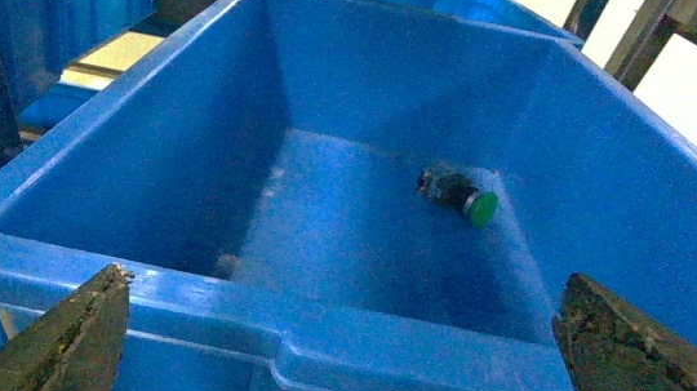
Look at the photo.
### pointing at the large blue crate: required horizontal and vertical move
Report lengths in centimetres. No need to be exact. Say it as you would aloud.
left two centimetres; down four centimetres

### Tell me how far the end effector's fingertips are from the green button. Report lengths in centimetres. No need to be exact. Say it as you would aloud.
forty-four centimetres

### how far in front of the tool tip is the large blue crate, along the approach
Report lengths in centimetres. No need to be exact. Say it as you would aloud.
four centimetres

